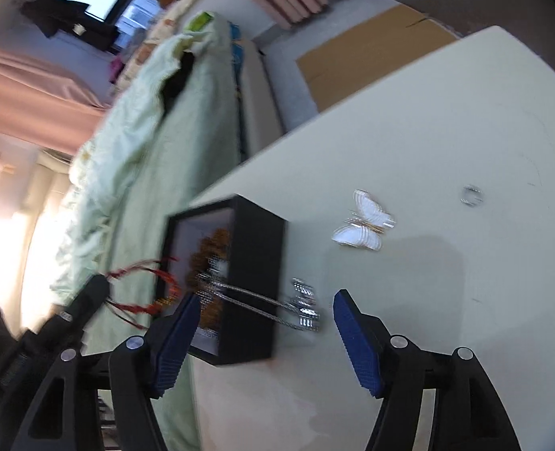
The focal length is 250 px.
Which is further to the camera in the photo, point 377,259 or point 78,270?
point 78,270

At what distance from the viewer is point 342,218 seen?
0.586ft

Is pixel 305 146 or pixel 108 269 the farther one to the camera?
pixel 108 269

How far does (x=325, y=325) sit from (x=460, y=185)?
0.134 m

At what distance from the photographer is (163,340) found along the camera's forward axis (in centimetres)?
7.2

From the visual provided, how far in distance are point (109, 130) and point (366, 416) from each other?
4.409ft

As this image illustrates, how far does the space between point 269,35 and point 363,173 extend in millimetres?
1631

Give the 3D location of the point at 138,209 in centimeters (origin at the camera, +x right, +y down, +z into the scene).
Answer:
(-31.0, -3.8, 48.8)

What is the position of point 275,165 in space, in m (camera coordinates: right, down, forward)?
(-0.002, -0.060, 0.242)

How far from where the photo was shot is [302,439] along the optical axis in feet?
0.438

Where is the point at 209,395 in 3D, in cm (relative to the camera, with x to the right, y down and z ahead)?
(-6.8, 17.5, 20.2)

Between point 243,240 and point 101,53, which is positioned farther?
point 101,53

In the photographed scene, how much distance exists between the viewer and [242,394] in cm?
18.1

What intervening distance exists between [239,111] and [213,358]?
0.676 meters

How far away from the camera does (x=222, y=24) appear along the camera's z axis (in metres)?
0.905

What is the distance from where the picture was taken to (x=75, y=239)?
2.345 feet

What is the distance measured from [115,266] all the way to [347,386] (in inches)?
22.77

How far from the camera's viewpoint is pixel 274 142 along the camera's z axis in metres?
0.694

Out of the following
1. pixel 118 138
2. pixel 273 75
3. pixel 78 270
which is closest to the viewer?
pixel 118 138

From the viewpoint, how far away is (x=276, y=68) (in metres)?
1.174

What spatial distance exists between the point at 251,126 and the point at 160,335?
2.091 feet

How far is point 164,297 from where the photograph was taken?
21.0 cm

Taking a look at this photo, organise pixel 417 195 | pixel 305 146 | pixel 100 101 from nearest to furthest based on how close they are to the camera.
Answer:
pixel 417 195 → pixel 305 146 → pixel 100 101
